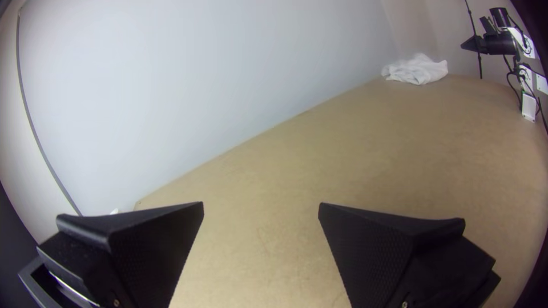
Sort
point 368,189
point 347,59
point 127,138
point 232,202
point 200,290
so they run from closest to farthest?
point 200,290, point 368,189, point 232,202, point 127,138, point 347,59

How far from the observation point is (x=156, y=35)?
1.581 feet

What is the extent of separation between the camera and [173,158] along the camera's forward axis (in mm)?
630

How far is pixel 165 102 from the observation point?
0.568 metres

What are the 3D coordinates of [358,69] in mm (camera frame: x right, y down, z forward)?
(471, -422, 794)

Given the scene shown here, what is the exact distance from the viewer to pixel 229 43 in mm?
574

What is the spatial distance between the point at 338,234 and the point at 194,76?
626 millimetres

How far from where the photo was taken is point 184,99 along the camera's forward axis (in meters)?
0.586

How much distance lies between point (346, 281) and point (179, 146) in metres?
0.643

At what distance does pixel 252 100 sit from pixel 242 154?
0.274 metres

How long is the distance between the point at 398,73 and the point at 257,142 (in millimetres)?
573

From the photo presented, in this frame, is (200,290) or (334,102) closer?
(200,290)

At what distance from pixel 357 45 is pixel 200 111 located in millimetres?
784

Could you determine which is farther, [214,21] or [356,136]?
[214,21]

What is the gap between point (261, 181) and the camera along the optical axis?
13.75 inches

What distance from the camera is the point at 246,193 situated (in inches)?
13.23

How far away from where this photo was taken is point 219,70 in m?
0.595

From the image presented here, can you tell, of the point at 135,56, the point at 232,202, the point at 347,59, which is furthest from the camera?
the point at 347,59

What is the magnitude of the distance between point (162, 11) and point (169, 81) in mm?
262

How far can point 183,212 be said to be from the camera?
0.083m

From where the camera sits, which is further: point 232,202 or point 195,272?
point 232,202

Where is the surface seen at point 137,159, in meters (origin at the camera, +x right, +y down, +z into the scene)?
(-0.421, 0.006, 0.586)

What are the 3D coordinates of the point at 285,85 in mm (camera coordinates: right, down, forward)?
(93, -269, 691)
